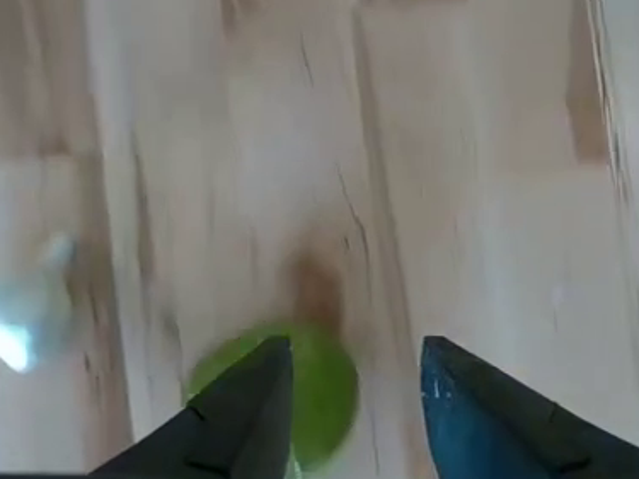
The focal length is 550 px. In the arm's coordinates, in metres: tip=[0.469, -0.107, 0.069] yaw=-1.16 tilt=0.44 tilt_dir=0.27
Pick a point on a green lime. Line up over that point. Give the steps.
Green lime: pixel (326, 374)
Where the gripper would land: (330, 346)
Offset right in the image ~ -0.002 m
Offset up in the image ~ -0.009 m
Image right, in the arm's axes = (cos(yaw), sin(yaw)) = (cos(-1.16), sin(-1.16)) = (0.399, -0.917)
Image up, in the arm's axes = (-sin(yaw), cos(yaw)) = (0.917, 0.399)
Move = offset right * image right + offset up * image up = -0.002 * (0.399, -0.917) + (-0.009) * (0.917, 0.399) = (-0.009, -0.002) m
Target = tip + move = (0.469, -0.107) + (-0.009, -0.002) = (0.460, -0.109) m
Distance to move = sqrt((-0.009)**2 + (-0.002)**2) = 0.009 m
Lined up before moving (within 0.02 m)? 0.009 < 0.02, so yes
